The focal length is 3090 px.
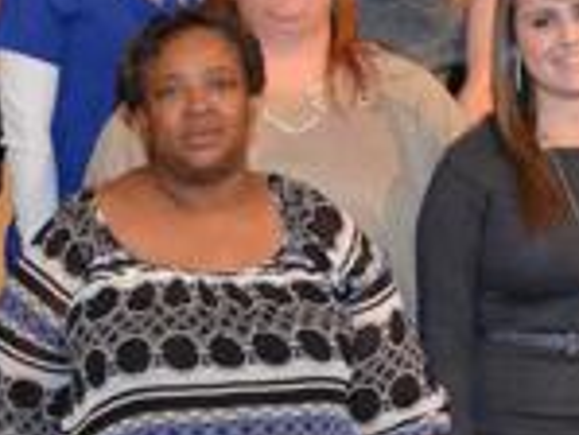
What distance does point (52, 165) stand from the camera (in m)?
4.42

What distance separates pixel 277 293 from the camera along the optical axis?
3.57 meters

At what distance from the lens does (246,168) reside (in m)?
3.72

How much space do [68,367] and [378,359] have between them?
37 cm

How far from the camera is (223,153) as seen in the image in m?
3.60

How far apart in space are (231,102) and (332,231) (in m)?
0.20

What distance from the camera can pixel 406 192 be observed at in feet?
13.4

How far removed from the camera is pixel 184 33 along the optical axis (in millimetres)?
3656

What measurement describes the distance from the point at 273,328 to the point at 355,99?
0.65 meters

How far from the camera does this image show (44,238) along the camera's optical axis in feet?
11.9

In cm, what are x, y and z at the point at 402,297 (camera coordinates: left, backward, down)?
(-14, -402, 10)

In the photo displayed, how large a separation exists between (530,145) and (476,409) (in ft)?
1.08

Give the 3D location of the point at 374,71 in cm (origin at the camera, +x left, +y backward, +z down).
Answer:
(-11, -416, -20)

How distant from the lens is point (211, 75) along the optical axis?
3612 mm

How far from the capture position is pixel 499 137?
384 cm

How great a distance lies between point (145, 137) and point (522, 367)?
0.54 metres

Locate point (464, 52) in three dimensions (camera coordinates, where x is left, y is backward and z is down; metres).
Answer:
(-0.26, -4.63, -0.25)

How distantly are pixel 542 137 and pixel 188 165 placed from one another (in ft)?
1.67
